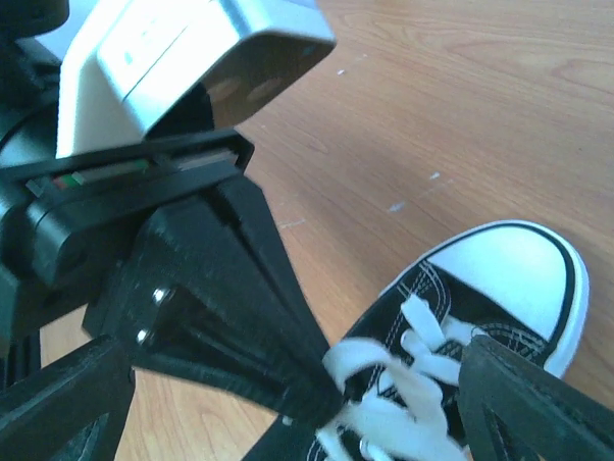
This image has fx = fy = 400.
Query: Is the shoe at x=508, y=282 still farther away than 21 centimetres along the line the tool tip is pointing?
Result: nope
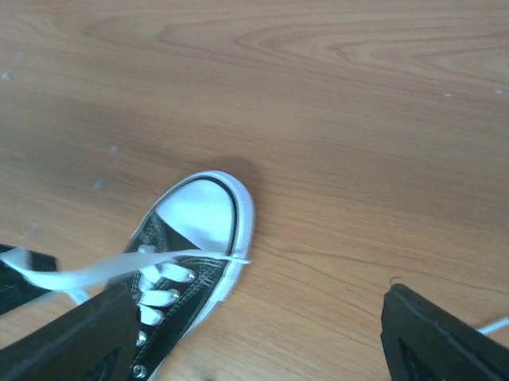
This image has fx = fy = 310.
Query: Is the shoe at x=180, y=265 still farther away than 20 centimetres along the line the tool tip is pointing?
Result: nope
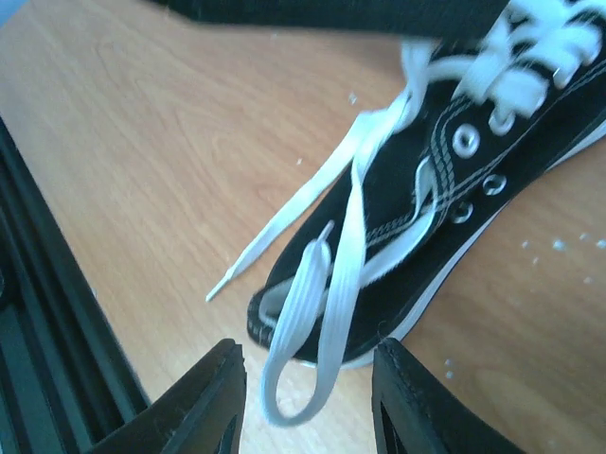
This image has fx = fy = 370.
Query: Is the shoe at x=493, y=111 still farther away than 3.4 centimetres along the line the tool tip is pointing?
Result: yep
